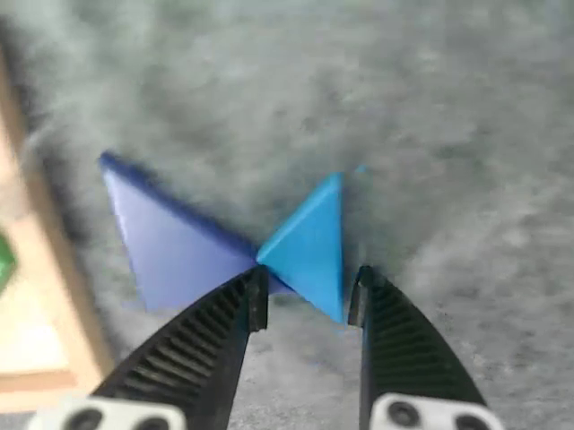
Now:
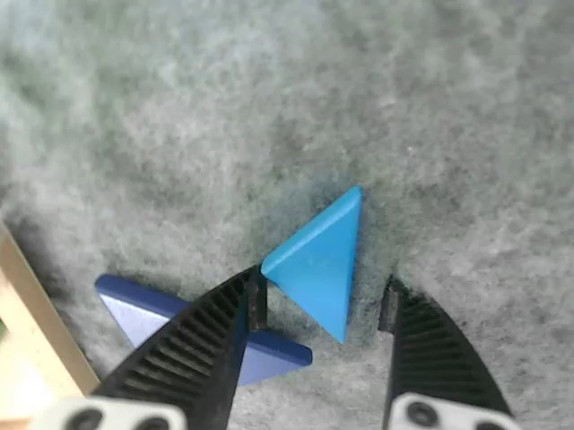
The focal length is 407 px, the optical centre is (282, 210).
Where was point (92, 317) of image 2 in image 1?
[105, 263]
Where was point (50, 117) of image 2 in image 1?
[103, 46]
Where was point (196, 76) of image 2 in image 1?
[254, 16]
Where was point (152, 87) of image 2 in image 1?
[208, 24]
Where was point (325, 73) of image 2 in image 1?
[370, 28]
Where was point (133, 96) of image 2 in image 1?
[187, 32]
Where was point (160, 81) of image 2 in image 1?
[216, 21]
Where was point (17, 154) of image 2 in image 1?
[62, 81]
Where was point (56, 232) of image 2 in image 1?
[87, 167]
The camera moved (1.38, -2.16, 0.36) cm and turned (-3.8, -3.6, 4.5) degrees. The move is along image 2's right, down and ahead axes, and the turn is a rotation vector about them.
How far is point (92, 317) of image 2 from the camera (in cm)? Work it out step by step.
Same point in image 1: (105, 263)
Lens distortion: small
Without the rotation = (105, 263) rotated by (3.8, 3.6, -4.5) degrees = (139, 247)
Shift in y = 247 - 317 = -70 px
Pixels from centre = 247 - 210 = 37 px
Depth = (focal length * move down - pixels from centre * move ahead) / shift = (407 * (-2.16) - 37 * 0.36) / (-70) = (-879.12 - 13.32) / (-70) = -892.44 / (-70) = 12.7 cm
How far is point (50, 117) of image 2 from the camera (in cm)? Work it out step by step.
Same point in image 1: (103, 46)
Lens distortion: small
Without the rotation = (103, 46) rotated by (3.8, 3.6, -4.5) degrees = (115, 32)
Shift in y = 32 - 117 = -85 px
Pixels from centre = 32 - 210 = -178 px
Depth = (focal length * move down - pixels from centre * move ahead) / shift = (407 * (-2.16) - (-178) * 0.36) / (-85) = (-879.12 - (-64.08)) / (-85) = -815.04 / (-85) = 9.6 cm
